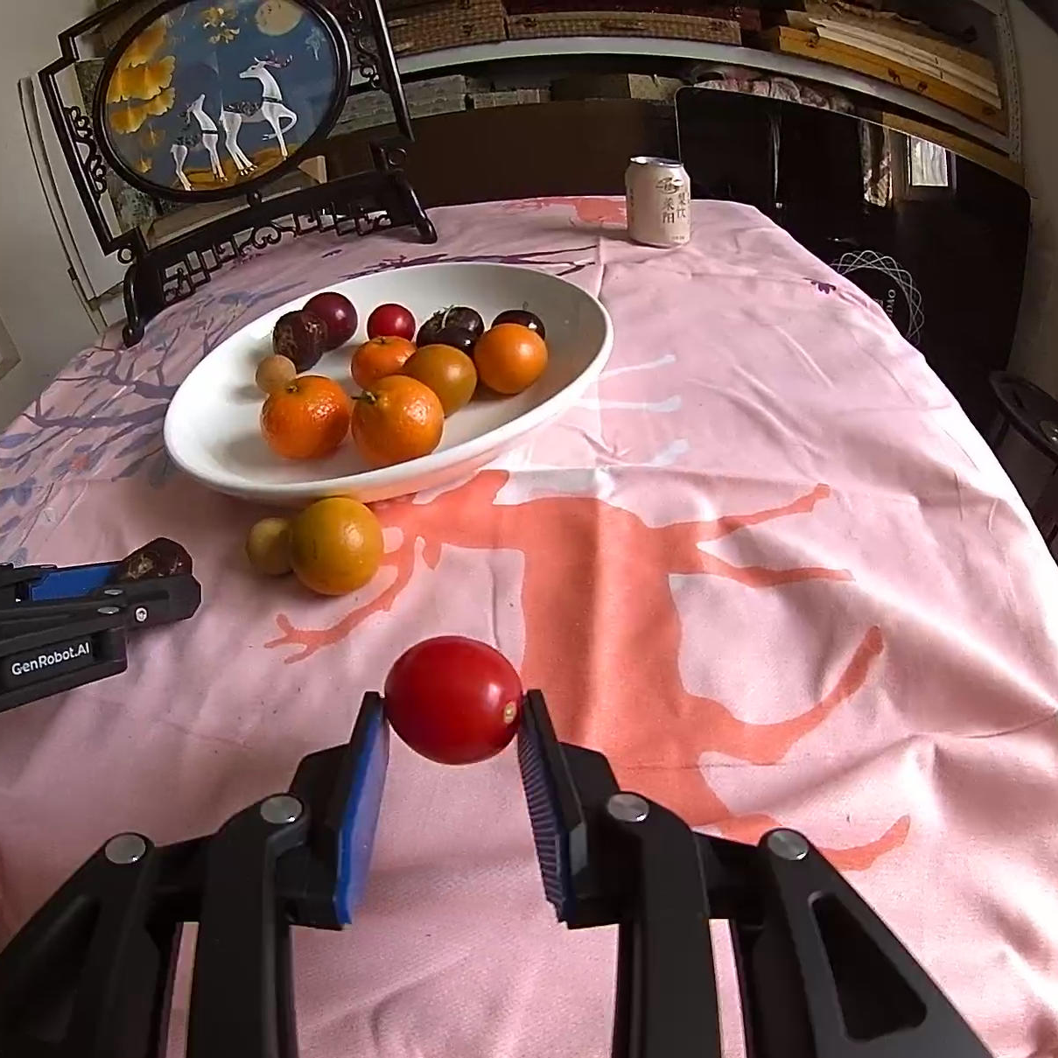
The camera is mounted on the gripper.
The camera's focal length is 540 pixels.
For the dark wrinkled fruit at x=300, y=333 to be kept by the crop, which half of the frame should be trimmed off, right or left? right
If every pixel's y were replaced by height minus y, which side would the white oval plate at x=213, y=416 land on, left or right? left
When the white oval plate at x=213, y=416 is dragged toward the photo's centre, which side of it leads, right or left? right
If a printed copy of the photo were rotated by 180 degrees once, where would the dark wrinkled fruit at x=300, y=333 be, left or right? right
